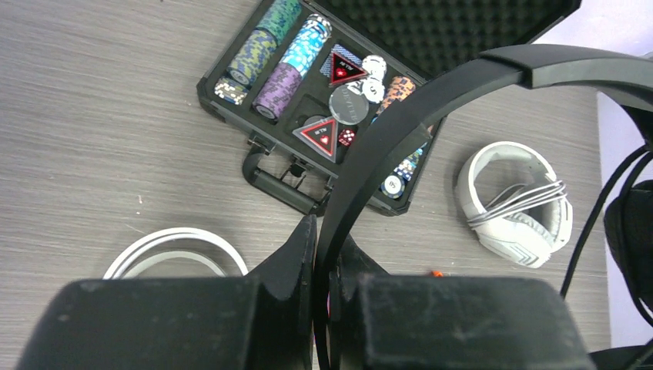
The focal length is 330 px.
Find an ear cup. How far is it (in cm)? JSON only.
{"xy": [520, 217], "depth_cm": 50.5}
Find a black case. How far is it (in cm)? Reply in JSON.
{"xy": [429, 35], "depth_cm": 47.9}
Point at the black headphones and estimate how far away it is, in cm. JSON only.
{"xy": [529, 65], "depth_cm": 7.2}
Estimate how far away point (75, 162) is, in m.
0.410
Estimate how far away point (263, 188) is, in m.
0.461
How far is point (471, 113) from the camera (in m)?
0.617
